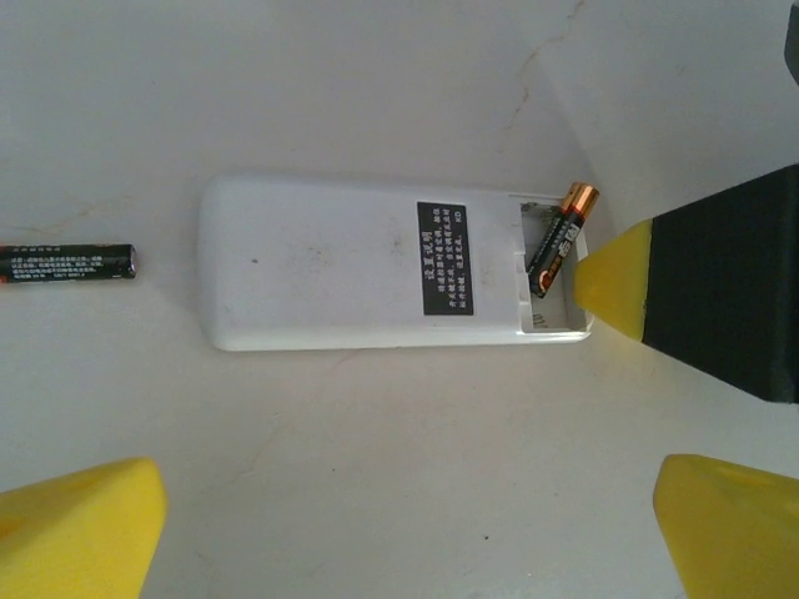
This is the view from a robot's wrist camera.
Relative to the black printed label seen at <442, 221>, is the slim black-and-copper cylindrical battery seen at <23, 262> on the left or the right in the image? left
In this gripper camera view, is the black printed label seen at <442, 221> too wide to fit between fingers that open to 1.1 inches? no
